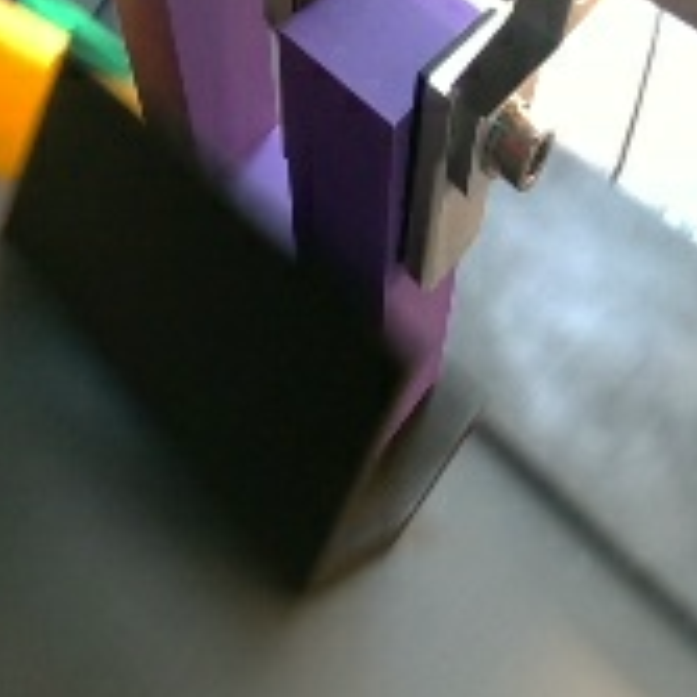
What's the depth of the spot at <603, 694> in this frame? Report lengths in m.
Roughly 0.198 m.
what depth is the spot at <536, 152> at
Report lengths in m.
Roughly 0.108 m.
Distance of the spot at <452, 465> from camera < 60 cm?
Yep.
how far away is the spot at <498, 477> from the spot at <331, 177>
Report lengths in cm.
Roughly 21.2 cm.
